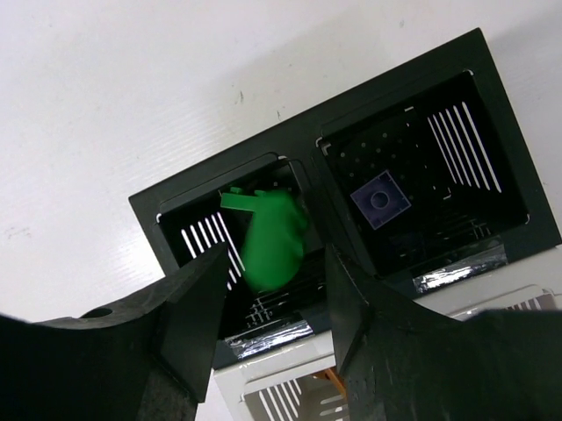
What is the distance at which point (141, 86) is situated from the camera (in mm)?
304

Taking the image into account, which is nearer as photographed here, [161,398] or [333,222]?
[161,398]

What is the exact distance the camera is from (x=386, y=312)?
0.252 feet

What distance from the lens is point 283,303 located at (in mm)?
197

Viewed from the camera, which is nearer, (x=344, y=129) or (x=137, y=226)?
(x=344, y=129)

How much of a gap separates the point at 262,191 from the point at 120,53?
201 mm

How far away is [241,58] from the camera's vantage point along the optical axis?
290 millimetres

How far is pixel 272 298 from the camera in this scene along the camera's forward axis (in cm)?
21.0

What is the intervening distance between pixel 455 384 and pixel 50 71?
0.390m

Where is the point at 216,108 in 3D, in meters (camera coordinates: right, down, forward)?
(-0.063, -0.087, 0.298)

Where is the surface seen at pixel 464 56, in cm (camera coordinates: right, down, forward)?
(7.8, -6.7, 15.2)

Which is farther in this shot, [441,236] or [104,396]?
[441,236]

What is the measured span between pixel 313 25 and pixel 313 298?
0.219 m

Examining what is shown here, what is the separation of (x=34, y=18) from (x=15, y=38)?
0.026m

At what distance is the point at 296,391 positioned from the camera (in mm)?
270

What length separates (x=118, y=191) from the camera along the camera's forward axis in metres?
0.320

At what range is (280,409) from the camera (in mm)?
225
